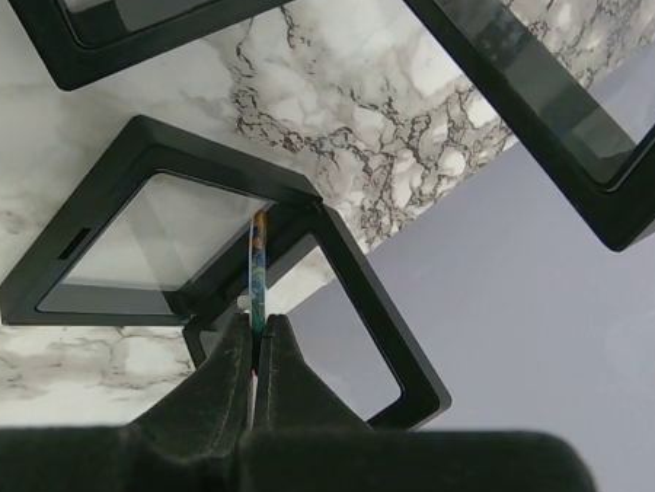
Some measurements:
Judging from the image, how far is point x=181, y=350 from point x=88, y=233 (inches)?
Answer: approx. 4.6 inches
what is distance between point x=488, y=48 and point x=57, y=15
Use inches.
Answer: approx. 2.7 inches
Say which is more distant from the camera: point x=57, y=15 or point x=644, y=245.
Answer: point x=644, y=245
Compute the depth of point x=488, y=48 in camera coordinates. Use inches.
Answer: approx. 3.6 inches
what is distance of point x=181, y=350 to the camera
Use inches.
Answer: approx. 9.5 inches
How far away from the viewer does point x=88, y=233 sit (inches)?
Answer: approx. 5.2 inches
